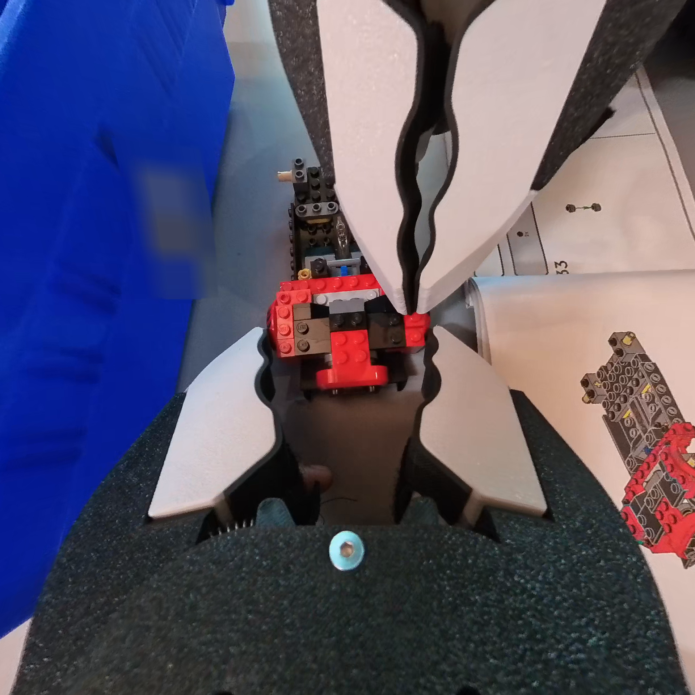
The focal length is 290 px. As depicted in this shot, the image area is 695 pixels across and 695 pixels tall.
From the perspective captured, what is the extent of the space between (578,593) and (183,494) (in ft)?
0.246

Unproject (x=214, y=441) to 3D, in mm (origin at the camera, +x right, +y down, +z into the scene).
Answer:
(-34, 24, 74)

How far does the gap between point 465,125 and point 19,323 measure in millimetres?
119

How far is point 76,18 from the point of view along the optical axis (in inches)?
2.98

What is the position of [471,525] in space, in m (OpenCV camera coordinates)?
(0.027, 0.039, 0.064)

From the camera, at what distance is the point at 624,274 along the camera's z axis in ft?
0.459

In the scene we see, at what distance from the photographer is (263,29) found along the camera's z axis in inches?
8.33

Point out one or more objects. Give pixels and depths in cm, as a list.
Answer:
- model [338, 331]: 12.6 cm
- pale grey worktop [240, 240]: 16.8 cm

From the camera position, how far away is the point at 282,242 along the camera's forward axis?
16.7 centimetres

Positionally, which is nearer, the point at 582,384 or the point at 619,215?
the point at 582,384

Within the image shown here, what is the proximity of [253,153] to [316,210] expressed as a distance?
0.072 metres

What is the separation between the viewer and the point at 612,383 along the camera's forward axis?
4.90 inches

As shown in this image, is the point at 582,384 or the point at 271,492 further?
the point at 582,384

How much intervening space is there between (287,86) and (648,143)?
0.224 meters

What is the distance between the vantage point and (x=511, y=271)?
15.3cm

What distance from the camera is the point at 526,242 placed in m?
0.157

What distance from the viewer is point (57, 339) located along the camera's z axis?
79 mm

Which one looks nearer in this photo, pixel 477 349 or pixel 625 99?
pixel 477 349
